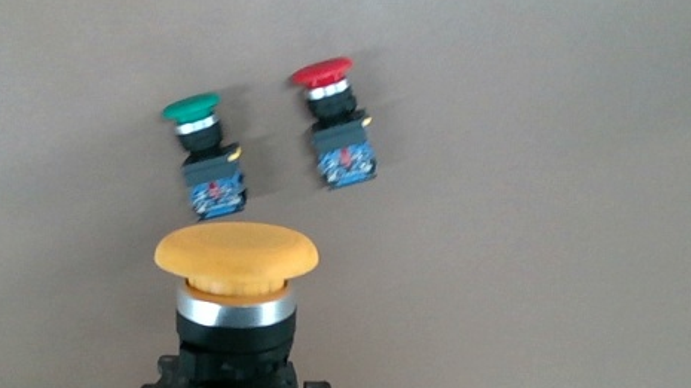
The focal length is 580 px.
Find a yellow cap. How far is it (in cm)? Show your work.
Position in the image: (234, 259)
Edge pixels: (155, 253), (313, 266)
Span in pixels = √((313 - 155)² + (266 - 253)²) = 159 px
Real span ≈ 3.9 cm
Distance from the camera = focal length · real span / span in pixels = 580 · 3.9 / 159 = 14.2 cm
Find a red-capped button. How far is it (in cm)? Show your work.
Position in the image: (326, 73)
Edge pixels: (296, 82), (353, 63)
Span in pixels = √((353 - 296)² + (82 - 63)²) = 60 px
Real span ≈ 3.7 cm
Distance from the camera = focal length · real span / span in pixels = 580 · 3.7 / 60 = 35.8 cm
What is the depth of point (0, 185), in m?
0.414
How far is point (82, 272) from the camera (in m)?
0.431
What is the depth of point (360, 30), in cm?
37.2
